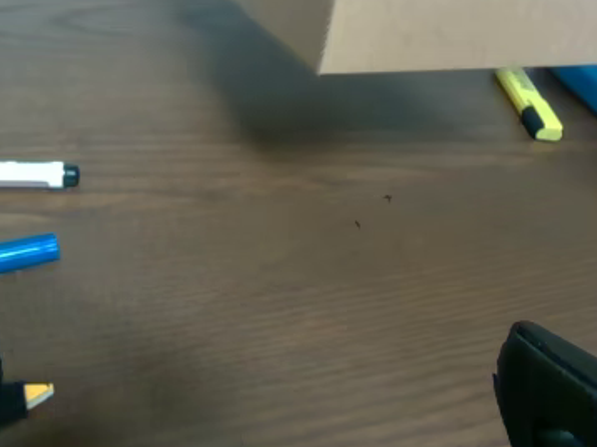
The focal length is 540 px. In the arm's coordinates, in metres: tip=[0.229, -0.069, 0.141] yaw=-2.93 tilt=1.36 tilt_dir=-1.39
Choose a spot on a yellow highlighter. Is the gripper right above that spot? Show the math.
Yellow highlighter: pixel (542, 124)
Where the gripper would land: below the image
Error right in the image ~ 0.270 m
Error up in the image ~ 0.318 m
Image right, in the arm's axes = (cos(yaw), sin(yaw)) = (cos(-2.93), sin(-2.93)) = (-0.978, -0.210)
Image up, in the arm's axes = (-sin(yaw), cos(yaw)) = (0.210, -0.978)
Move = error right * image right + error up * image up = 0.270 * (-0.978, -0.210) + 0.318 * (0.210, -0.978) = (-0.197, -0.368) m
New position = tip + move = (0.229, -0.069) + (-0.197, -0.368) = (0.032, -0.437) m
Distance to move = sqrt((-0.197)**2 + (-0.368)**2) = 0.417 m
Lined up (within 0.02 m)? 0.417 >= 0.02, so no
